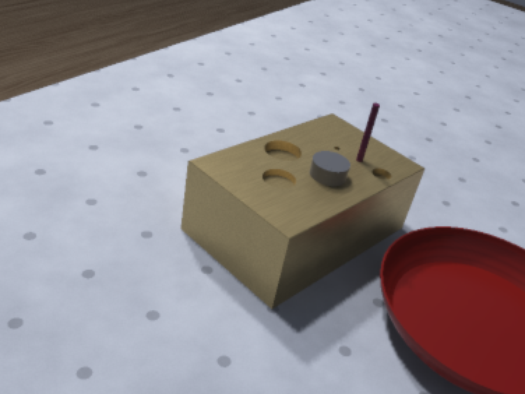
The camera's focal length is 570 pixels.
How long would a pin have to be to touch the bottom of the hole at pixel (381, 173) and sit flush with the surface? approx. 0.5 centimetres
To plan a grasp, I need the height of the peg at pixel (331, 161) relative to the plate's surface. approx. 1.1 centimetres
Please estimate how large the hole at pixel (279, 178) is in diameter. approx. 2.2 centimetres
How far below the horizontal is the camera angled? approx. 35°
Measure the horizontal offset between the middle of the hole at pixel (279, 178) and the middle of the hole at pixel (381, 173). approx. 7.7 centimetres
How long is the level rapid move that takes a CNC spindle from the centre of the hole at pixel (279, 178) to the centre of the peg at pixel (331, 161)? approx. 3.5 centimetres
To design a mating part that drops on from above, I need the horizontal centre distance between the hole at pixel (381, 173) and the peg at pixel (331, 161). approx. 4.1 centimetres
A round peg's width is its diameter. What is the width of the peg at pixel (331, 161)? approx. 2.6 centimetres
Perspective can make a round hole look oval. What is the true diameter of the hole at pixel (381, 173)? approx. 1.4 centimetres
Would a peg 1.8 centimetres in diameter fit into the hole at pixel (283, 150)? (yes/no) yes
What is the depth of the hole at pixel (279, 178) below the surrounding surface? approx. 0.5 centimetres
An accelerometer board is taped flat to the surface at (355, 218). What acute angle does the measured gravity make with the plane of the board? approx. 0°
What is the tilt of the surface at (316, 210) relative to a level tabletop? approx. 0°
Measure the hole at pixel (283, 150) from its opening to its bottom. approx. 0.8 centimetres
